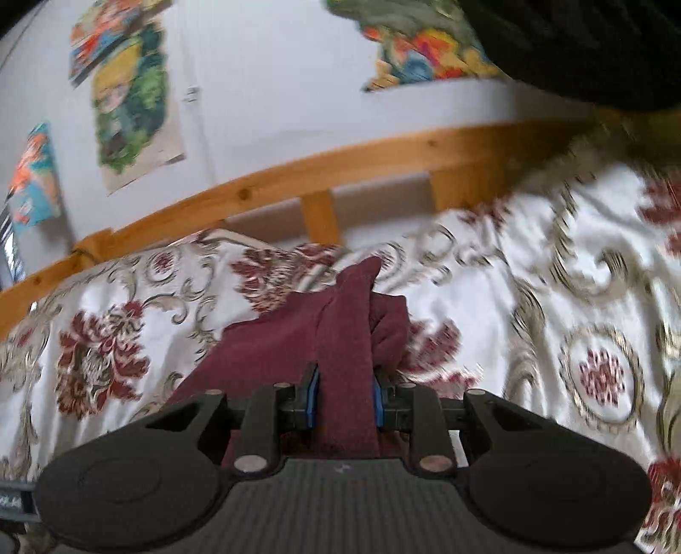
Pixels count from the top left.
Question: Of the spot at pixel (121, 235) and the spot at pixel (496, 224), which one is farther from the camera?
Answer: The farther one is the spot at pixel (121, 235).

Question: What's the camera's distance to the spot at pixel (505, 385)?
Answer: Roughly 0.191 m.

Question: Which has more distance from the camera: the spot at pixel (103, 388) or the spot at pixel (337, 124)?
Answer: That would be the spot at pixel (337, 124).

Question: What's the depth of the spot at pixel (185, 210) in this frame?
Answer: It's roughly 0.487 m from the lens.

Question: Distance, the spot at pixel (505, 385) to the spot at pixel (236, 160)?
Answer: 0.534 m

Question: Using depth, how far is the spot at pixel (185, 210) from the spot at pixel (121, 235)?
Answer: Straight line: 0.192 m.

